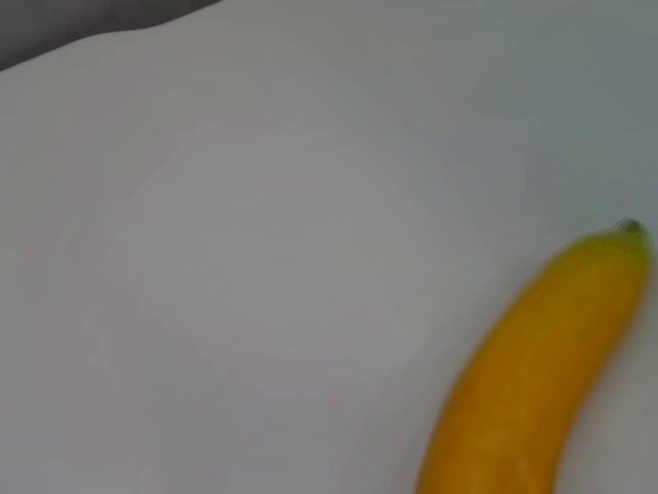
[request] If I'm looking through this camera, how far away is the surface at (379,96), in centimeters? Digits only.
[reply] 35.2
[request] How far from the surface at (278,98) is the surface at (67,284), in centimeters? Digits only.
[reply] 15.5
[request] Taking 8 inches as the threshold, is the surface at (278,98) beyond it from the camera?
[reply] Yes
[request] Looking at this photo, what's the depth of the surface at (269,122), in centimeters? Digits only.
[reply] 35.2
